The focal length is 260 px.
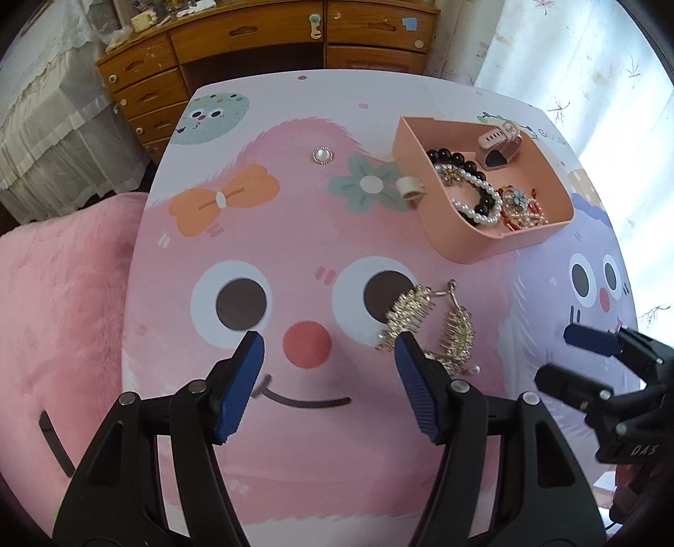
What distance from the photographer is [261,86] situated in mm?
296

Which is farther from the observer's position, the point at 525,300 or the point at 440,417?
the point at 525,300

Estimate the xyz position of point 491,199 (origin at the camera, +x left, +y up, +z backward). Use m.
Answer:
(-0.153, 0.061, -0.206)

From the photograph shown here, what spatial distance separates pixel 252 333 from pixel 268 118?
0.845 ft

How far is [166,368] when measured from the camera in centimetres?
16.4

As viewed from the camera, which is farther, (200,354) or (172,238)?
(172,238)

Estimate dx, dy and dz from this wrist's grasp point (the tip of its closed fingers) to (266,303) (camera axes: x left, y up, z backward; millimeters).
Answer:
(47, 6, -56)

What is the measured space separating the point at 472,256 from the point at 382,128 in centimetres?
17.4

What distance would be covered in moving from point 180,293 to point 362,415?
0.171 metres

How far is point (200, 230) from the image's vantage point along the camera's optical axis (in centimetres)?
20.8

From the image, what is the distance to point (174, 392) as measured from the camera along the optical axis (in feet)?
0.516

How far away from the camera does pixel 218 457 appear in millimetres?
140

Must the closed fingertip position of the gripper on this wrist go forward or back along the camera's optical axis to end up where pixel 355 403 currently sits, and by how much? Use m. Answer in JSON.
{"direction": "forward", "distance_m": 0.030}

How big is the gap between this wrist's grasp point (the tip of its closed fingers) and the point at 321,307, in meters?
0.056

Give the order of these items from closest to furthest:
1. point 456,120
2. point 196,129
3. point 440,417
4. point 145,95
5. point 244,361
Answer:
point 440,417, point 244,361, point 456,120, point 196,129, point 145,95

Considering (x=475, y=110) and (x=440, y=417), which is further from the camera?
(x=475, y=110)

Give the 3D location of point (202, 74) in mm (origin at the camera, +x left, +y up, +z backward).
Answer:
(460, 682, -660)

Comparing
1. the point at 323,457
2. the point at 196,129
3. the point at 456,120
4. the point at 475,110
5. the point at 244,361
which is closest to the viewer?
the point at 244,361

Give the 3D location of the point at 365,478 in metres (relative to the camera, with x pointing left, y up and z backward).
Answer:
(-0.025, -0.155, -0.138)

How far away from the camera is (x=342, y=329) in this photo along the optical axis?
180mm

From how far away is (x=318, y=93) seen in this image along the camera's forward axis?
0.937 feet

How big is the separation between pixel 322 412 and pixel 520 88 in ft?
2.301

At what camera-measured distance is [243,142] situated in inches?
9.78

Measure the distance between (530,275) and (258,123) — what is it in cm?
33.5

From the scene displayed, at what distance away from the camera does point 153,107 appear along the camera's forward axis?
68.6 centimetres

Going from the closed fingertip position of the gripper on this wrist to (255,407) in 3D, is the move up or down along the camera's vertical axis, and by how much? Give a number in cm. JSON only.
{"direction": "down", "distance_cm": 6.7}

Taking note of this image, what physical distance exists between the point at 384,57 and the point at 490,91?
19.05 inches
